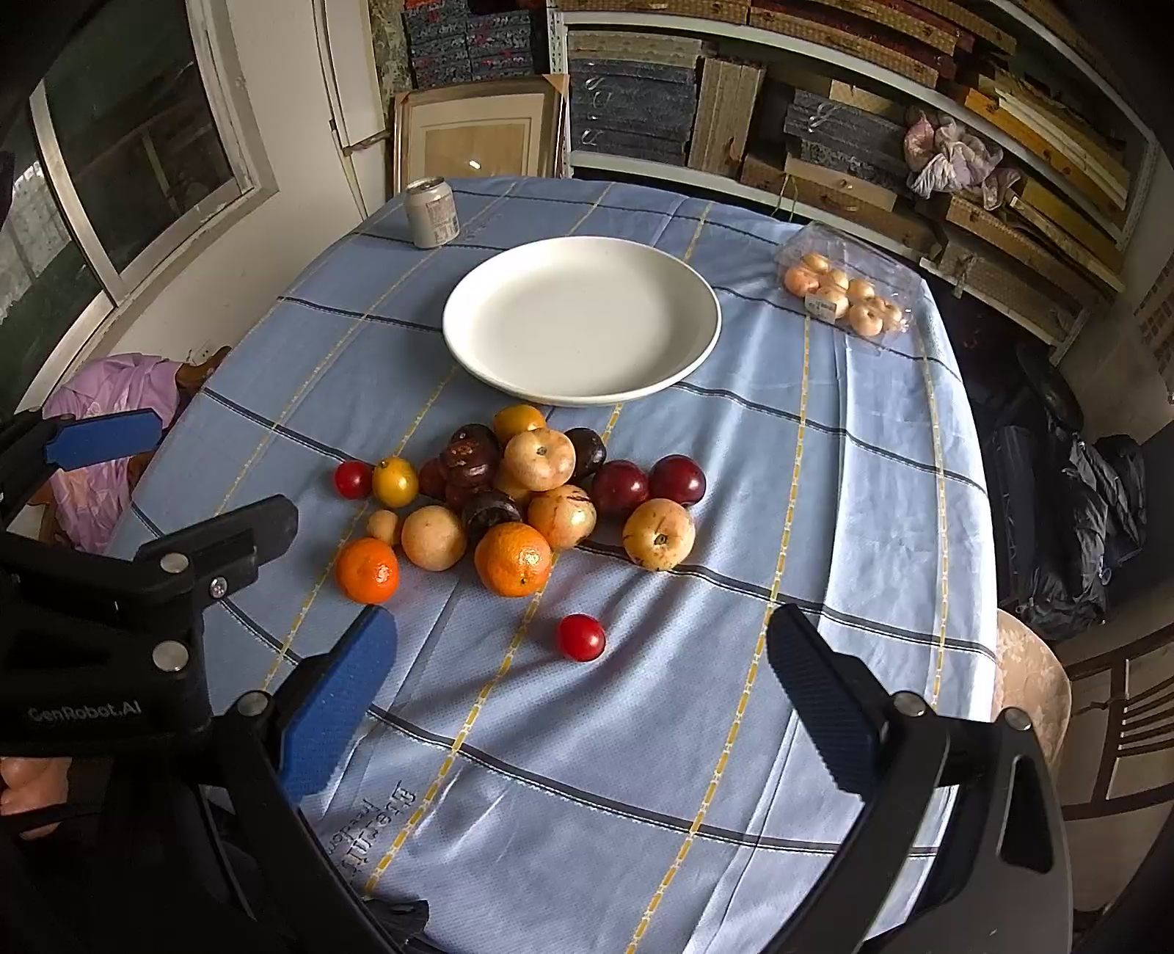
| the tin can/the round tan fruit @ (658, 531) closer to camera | the round tan fruit |
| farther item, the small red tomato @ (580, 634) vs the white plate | the white plate |
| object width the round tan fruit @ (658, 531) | 4.6cm |
